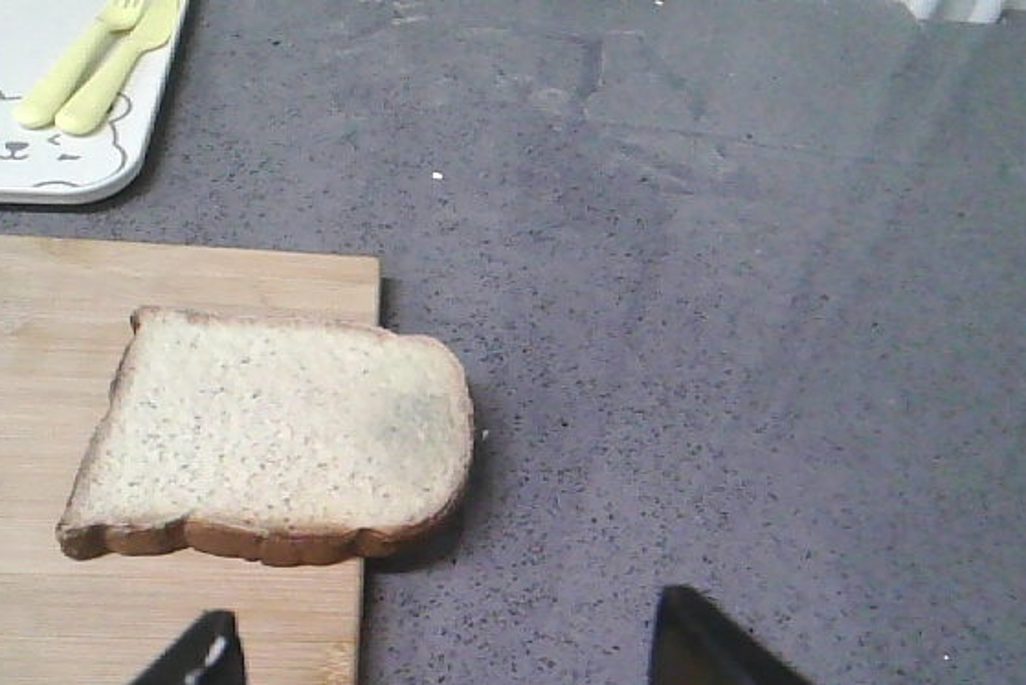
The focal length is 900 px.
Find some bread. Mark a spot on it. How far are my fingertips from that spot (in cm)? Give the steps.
Where the fingertips would meet: pixel (461, 667), depth ≈ 11.7 cm
Bread: pixel (279, 441), depth ≈ 33.1 cm
Ahead = object depth − fingertip depth = 33.1 − 11.7 = 21.4 cm
Right of the fingertips ≈ -6.1 cm
Down from the fingertips ≈ -2.4 cm
Straight-line distance = √(ahead² + right² + down²) = √(21.4² + (-6.1)² + (-2.4)²) = 22.4 cm
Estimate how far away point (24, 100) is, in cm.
49.7
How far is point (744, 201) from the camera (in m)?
0.504
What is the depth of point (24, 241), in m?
0.414
